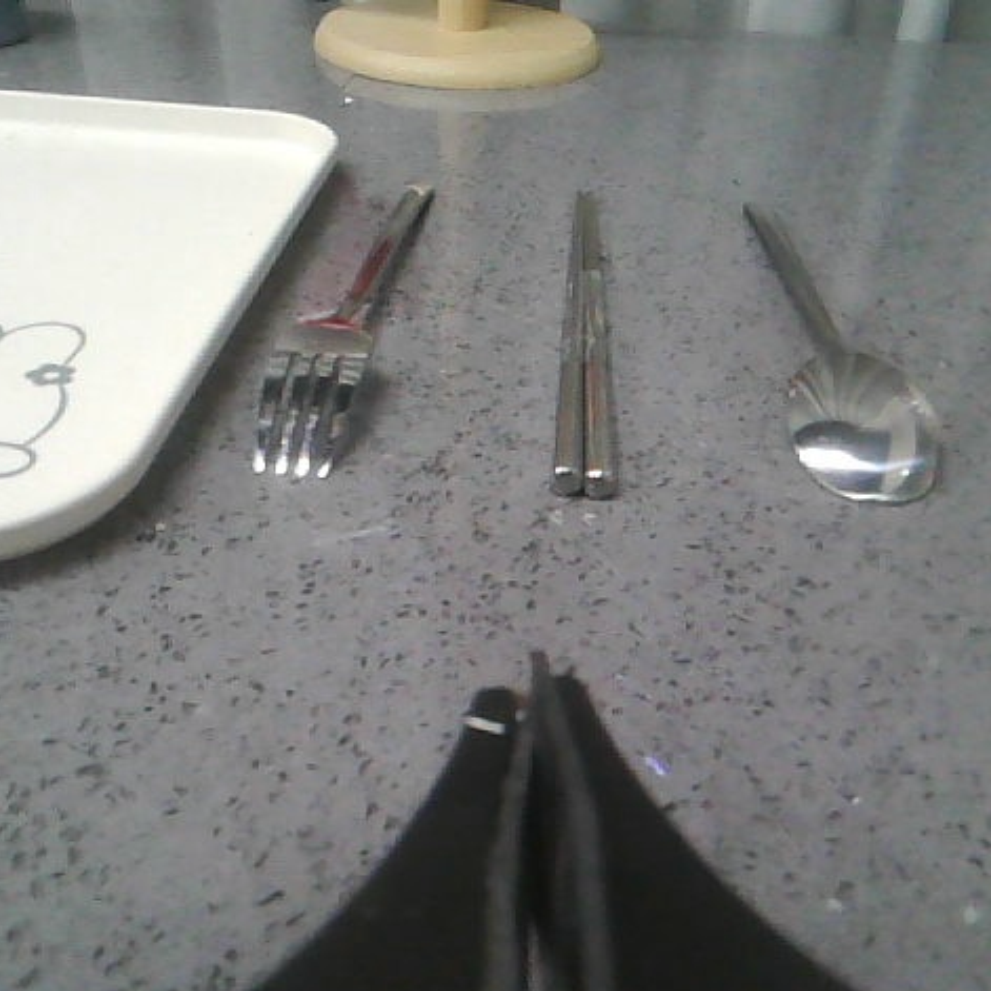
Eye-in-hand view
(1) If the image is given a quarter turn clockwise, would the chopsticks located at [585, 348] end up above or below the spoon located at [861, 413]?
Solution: Above.
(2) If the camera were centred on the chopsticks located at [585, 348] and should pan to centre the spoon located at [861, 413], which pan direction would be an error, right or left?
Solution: Left.
